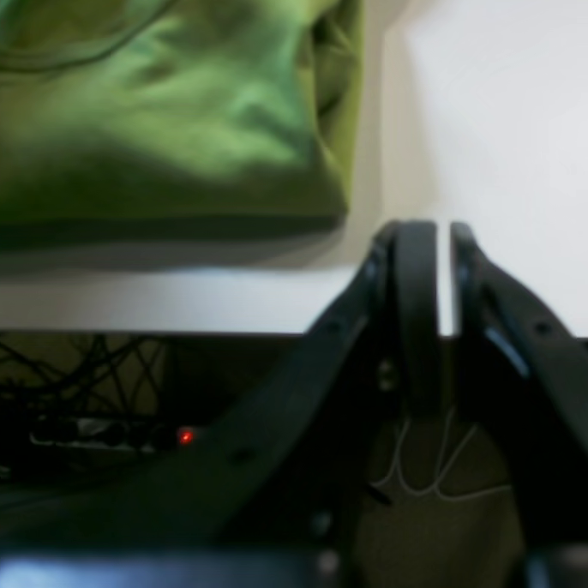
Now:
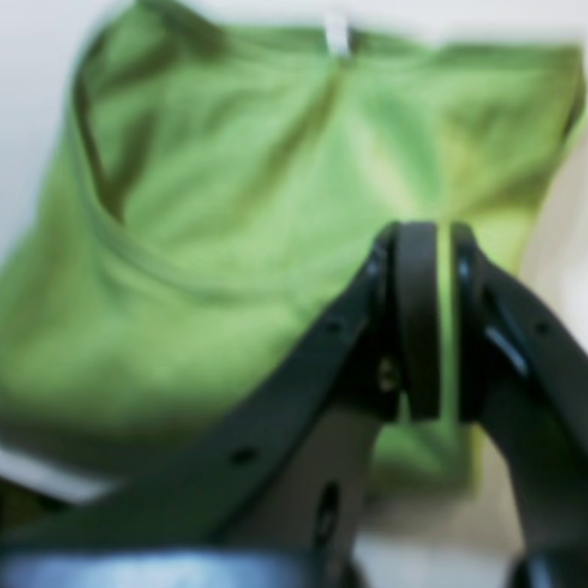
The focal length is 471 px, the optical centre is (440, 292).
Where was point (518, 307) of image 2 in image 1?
on the gripper
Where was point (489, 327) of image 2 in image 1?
on the gripper
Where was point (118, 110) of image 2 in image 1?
out of view
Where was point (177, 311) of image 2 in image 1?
[32, 96]
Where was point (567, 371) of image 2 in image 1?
on the gripper
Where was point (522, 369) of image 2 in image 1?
on the gripper
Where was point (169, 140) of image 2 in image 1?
out of view
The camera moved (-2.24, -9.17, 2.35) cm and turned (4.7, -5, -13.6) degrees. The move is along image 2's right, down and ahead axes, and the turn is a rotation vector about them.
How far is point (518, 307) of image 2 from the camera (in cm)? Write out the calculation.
In image 1: it moves with the camera, so can't triangulate
Estimated depth ≈ 8.9 cm
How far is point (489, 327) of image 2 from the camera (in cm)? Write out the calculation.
In image 1: it moves with the camera, so can't triangulate
Estimated depth ≈ 9.1 cm
